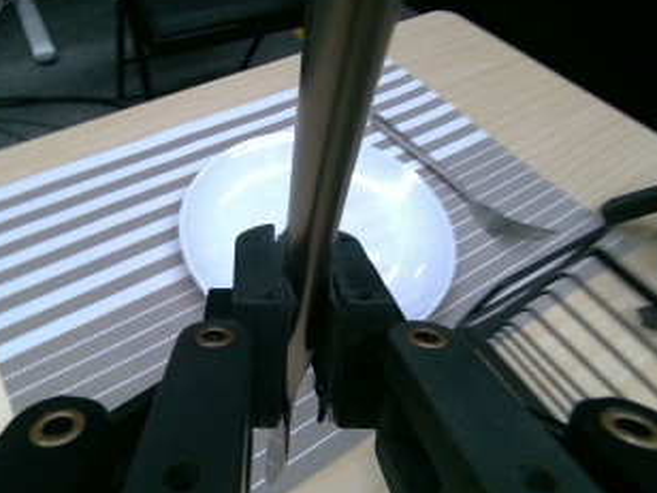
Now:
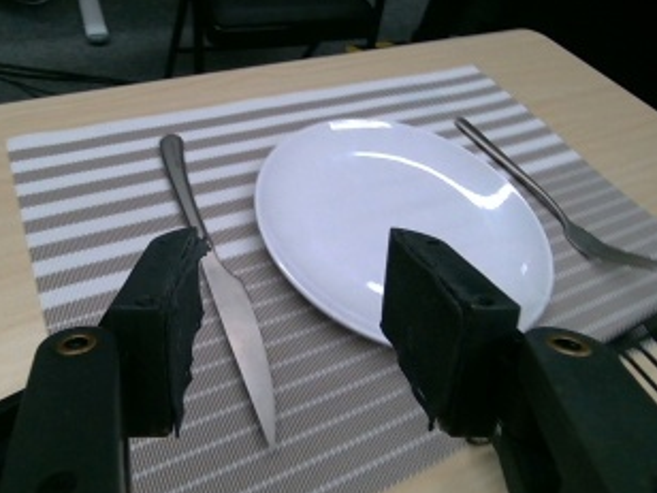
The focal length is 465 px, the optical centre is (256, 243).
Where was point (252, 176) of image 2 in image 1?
[179, 205]
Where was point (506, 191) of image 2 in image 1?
[412, 182]
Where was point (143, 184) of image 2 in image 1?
[79, 229]
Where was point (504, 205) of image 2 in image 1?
[411, 197]
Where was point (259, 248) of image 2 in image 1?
[186, 275]
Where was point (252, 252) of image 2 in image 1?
[180, 280]
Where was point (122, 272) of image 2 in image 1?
[67, 316]
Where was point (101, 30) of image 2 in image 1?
[48, 50]
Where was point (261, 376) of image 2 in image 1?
hidden
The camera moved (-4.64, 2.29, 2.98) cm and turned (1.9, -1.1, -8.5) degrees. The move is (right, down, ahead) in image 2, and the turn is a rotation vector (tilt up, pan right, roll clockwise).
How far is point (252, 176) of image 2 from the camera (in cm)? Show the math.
Same point in image 1: (179, 205)
Lens distortion: small
Without the rotation = (179, 205) rotated by (-1.9, 1.1, 8.5) degrees = (194, 210)
Shift in x = 194 - 252 = -58 px
Pixels from centre = 194 - 256 = -62 px
Depth = (focal length × move right - pixels from centre × move ahead) / shift = (465 × (-4.64) - (-62) × 2.98) / (-58) = (-2157.6 - (-184.76)) / (-58) = -1972.84 / (-58) = 34.0 cm
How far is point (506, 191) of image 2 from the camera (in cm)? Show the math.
Same point in image 1: (412, 182)
Lens distortion: small
Without the rotation = (412, 182) rotated by (-1.9, 1.1, 8.5) degrees = (428, 222)
Shift in x = 428 - 506 = -78 px
Pixels from centre = 428 - 256 = 172 px
Depth = (focal length × move right - pixels from centre × move ahead) / shift = (465 × (-4.64) - 172 × 2.98) / (-78) = (-2157.6 - 512.56) / (-78) = -2670.16 / (-78) = 34.2 cm
